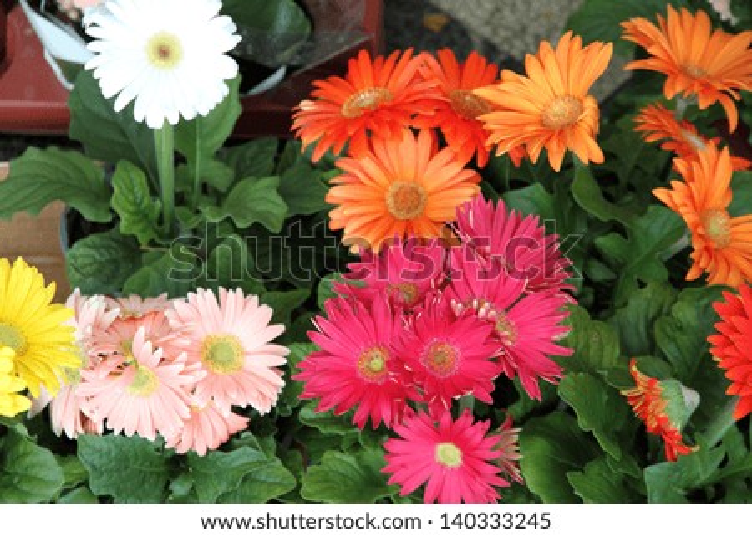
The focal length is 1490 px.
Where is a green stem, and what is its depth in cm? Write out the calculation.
Pixel: (166, 173)
Edges: (164, 124), (169, 231)
Apparent size = √((169 - 164)² + (231 - 124)²) = 107 px
Real size ≈ 5.9 cm
Depth = focal length · real size / apparent size = 1490 · 5.9 / 107 = 82.2 cm
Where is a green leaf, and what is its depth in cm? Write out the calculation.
Pixel: (109, 127)
Edges: (71, 92), (156, 174)
Apparent size = √((156 - 71)² + (174 - 92)²) = 118 px
Real size ≈ 7.1 cm
Depth = focal length · real size / apparent size = 1490 · 7.1 / 118 = 89.7 cm
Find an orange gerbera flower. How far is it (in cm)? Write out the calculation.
Pixel: (398, 191)
Edges: (330, 213), (477, 173)
Apparent size = √((477 - 330)² + (213 - 173)²) = 152 px
Real size ≈ 8.0 cm
Depth = focal length · real size / apparent size = 1490 · 8.0 / 152 = 78.4 cm
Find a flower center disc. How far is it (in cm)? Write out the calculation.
Pixel: (365, 101)
Edges: (341, 111), (390, 92)
Apparent size = √((390 - 341)² + (111 - 92)²) = 53 px
Real size ≈ 2.8 cm
Depth = focal length · real size / apparent size = 1490 · 2.8 / 53 = 78.7 cm
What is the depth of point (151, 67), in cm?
74.9
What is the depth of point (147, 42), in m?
0.75
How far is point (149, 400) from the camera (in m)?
0.73
